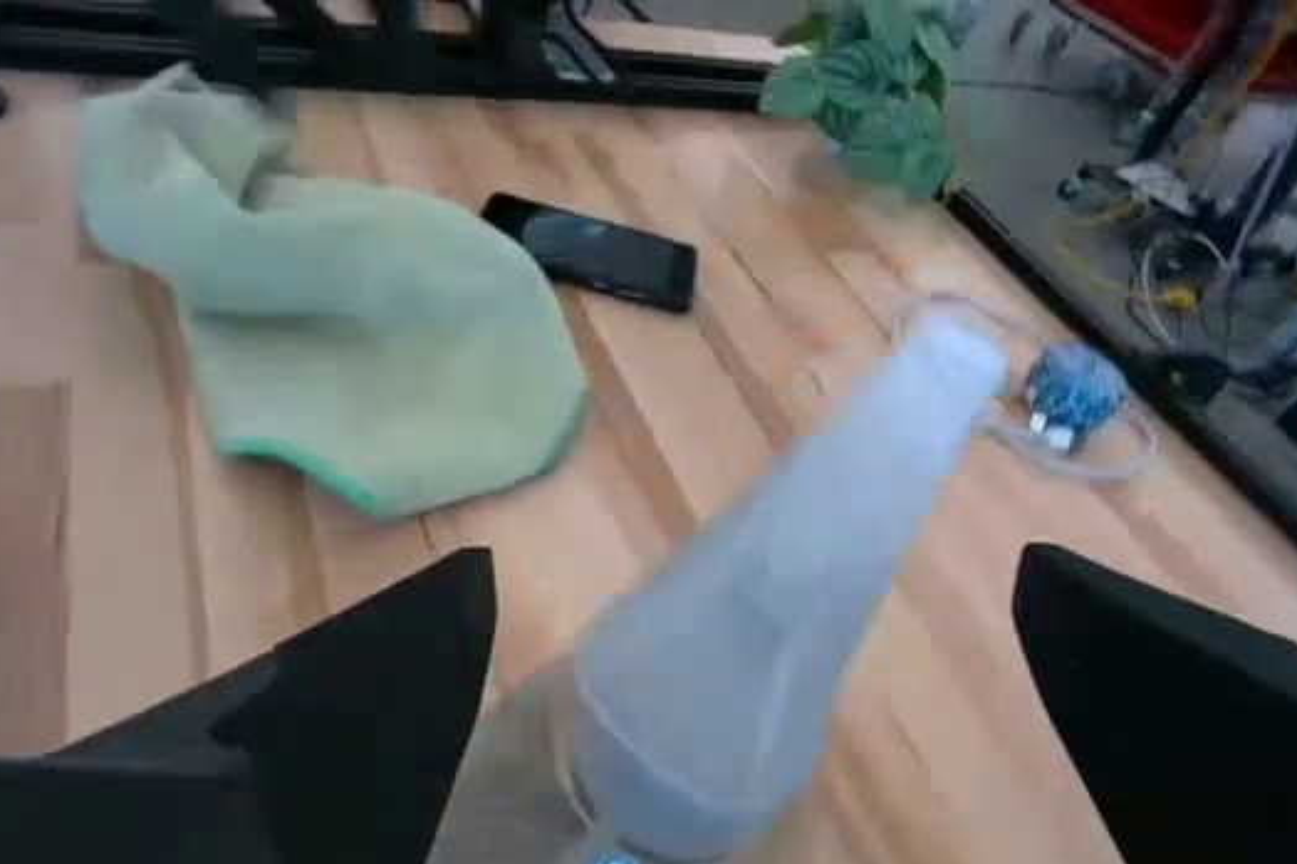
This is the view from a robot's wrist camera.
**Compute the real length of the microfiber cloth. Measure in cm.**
25.8cm

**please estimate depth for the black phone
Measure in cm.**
54.0cm

